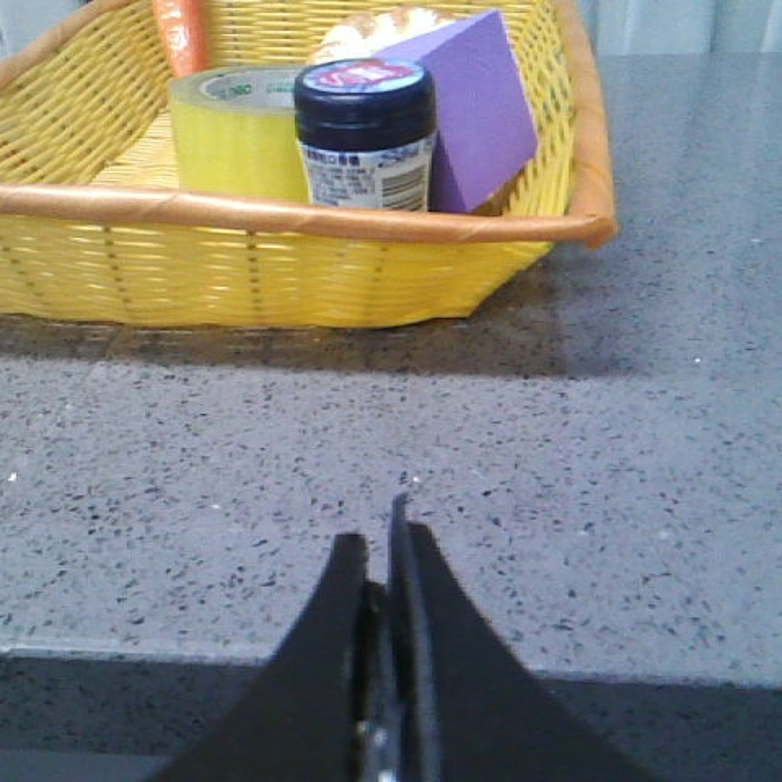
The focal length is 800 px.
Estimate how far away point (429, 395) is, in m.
0.26
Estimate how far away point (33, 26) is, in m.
0.71
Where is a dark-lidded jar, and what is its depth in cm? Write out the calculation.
Pixel: (365, 113)
Edge pixels: (297, 133), (435, 133)
Size in pixels = 435 - 297 = 138 px
Real size ≈ 4.6 cm
Distance = focal length × real size / size in pixels = 800 × 4.6 / 138 = 26.7 cm
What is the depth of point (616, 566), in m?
0.20
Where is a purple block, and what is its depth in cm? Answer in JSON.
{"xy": [489, 134], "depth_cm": 32.3}
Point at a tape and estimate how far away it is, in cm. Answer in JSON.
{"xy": [232, 113], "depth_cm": 34.0}
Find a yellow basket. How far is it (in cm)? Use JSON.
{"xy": [18, 191], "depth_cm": 24.4}
